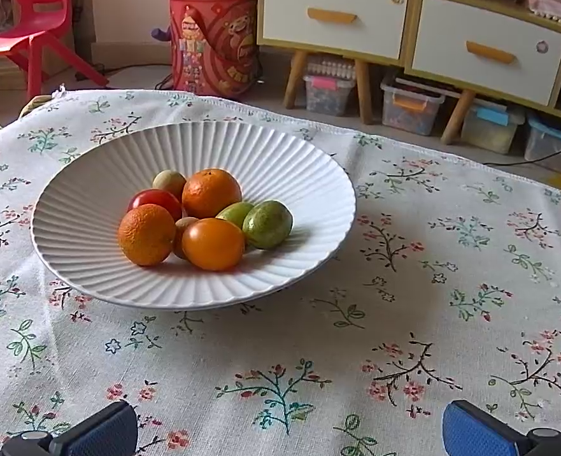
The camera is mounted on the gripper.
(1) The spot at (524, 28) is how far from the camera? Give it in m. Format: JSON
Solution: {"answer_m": 0.945}
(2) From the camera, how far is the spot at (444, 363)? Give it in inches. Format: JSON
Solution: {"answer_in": 9.9}
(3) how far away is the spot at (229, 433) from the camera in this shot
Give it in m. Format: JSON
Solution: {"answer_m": 0.210}
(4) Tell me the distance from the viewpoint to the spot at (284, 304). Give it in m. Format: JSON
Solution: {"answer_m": 0.280}
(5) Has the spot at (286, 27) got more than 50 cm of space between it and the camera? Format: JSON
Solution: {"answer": true}
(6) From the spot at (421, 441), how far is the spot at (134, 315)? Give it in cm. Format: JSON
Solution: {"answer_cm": 17.5}
